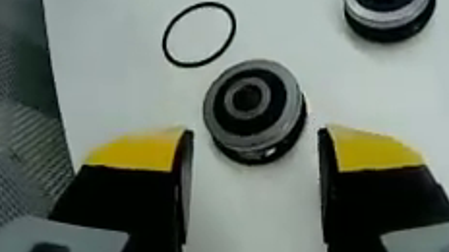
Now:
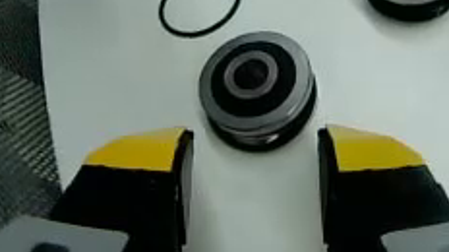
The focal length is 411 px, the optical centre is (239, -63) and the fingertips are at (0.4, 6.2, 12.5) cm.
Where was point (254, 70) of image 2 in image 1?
[250, 94]
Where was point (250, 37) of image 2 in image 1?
[246, 65]
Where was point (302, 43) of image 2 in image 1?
[292, 68]
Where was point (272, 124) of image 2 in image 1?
[269, 140]
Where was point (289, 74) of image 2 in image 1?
[280, 96]
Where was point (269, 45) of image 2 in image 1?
[263, 72]
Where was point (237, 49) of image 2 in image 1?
[234, 76]
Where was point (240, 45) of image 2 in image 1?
[237, 73]
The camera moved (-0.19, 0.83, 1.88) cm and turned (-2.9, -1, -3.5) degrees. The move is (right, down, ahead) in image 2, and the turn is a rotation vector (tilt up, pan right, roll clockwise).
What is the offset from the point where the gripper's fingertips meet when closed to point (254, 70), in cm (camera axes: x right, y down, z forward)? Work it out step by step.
In image 1: (250, 94)
Lens distortion: small
Without the rotation = (250, 94) rotated by (2.9, 1, 3.5) degrees = (248, 71)
Disparity in x = 248 − 254 = -6 px, too small to triangulate
Depth ≈ 13.9 cm
Right of the camera ≈ 0.5 cm
Down from the camera ≈ 4.7 cm
From the fingertips = (right, down, depth) − fingertips = (0.5, 4.7, 13.9) − (0.4, 6.2, 12.5) = (0.1, -1.5, 1.4) cm
Between the fingers? maybe
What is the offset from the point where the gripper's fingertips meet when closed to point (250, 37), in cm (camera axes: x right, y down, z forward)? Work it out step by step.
In image 1: (246, 65)
Lens distortion: small
Without the rotation = (246, 65) rotated by (2.9, 1, 3.5) degrees = (246, 43)
Disparity in y = 43 − 37 = 6 px, too small to triangulate
Depth ≈ 15.2 cm
Right of the camera = (x − centre x) × depth / focal length = (250 − 239) × 15.2 / 411 = 0.4 cm
Down from the camera = (y − centre y) × depth / focal length = (37 − (-63)) × 15.2 / 411 = 3.7 cm
From the fingertips = (right, down, depth) − fingertips = (0.4, 3.7, 15.2) − (0.4, 6.2, 12.5) = (0.0, -2.5, 2.7) cm
Between the fingers? no
